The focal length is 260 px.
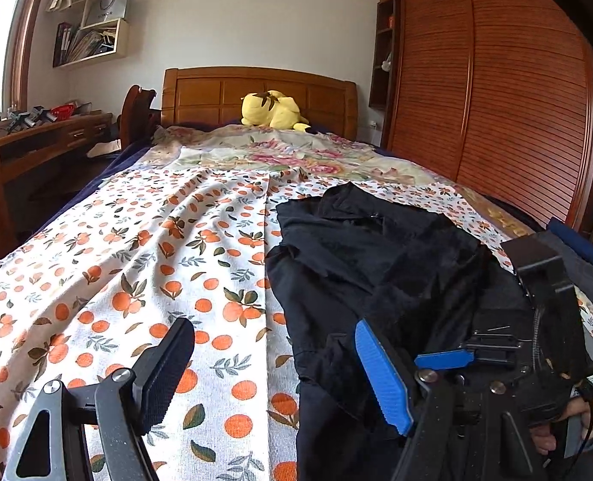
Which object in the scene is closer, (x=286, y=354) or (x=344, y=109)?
(x=286, y=354)

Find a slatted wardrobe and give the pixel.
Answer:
(495, 97)

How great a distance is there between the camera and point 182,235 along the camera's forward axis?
14.62 inches

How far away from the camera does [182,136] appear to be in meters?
1.261

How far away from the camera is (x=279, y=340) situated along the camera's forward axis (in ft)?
0.728

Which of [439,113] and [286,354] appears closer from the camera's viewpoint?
[286,354]

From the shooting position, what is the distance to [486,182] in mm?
931

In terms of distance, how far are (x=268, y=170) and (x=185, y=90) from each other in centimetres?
118.3

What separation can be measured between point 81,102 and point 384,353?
2242mm

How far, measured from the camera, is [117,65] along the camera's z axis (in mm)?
1230

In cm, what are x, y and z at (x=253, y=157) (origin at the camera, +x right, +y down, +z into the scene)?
(-16.4, -32.9, 99.3)

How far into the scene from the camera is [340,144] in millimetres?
1525

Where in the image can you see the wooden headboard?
(213, 93)

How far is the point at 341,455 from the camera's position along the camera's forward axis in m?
0.115

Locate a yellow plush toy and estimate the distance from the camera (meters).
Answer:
[271, 112], 1.471 meters

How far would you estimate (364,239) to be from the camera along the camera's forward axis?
400 mm

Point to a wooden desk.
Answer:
[24, 148]

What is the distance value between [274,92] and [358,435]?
1.683m

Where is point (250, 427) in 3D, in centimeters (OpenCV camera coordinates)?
(-2.8, 12.1, 13.8)

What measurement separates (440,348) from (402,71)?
1.791 meters

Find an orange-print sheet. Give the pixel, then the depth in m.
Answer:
(131, 268), 0.266 m

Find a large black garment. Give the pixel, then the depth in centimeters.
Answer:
(375, 259), 36.1 centimeters

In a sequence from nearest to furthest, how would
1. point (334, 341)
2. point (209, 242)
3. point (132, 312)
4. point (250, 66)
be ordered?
point (334, 341) < point (132, 312) < point (209, 242) < point (250, 66)
